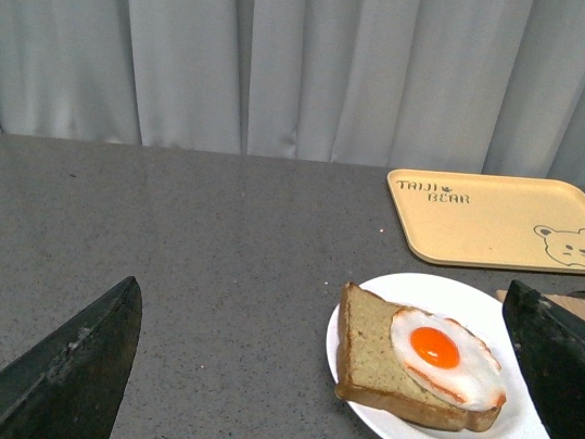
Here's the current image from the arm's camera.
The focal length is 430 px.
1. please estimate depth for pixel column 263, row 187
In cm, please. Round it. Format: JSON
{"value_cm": 66}
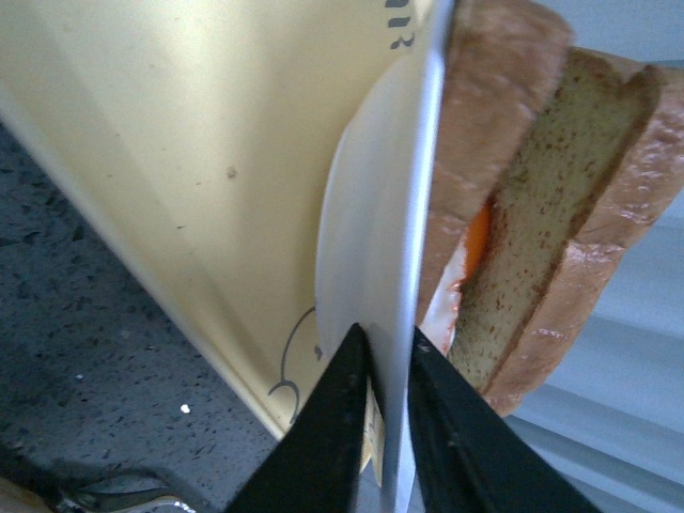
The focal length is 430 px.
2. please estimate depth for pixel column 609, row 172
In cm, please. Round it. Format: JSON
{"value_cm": 9}
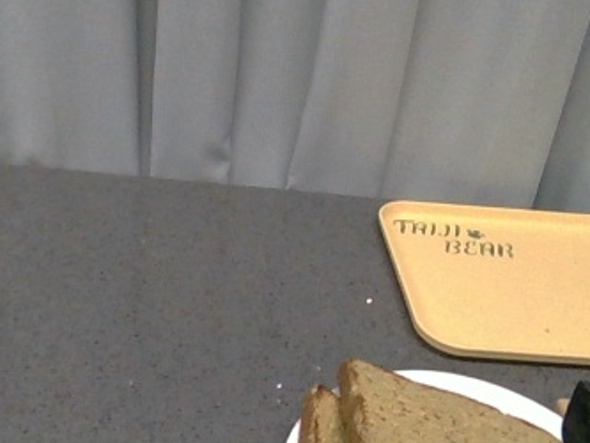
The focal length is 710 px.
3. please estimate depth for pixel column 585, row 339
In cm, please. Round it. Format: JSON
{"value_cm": 59}
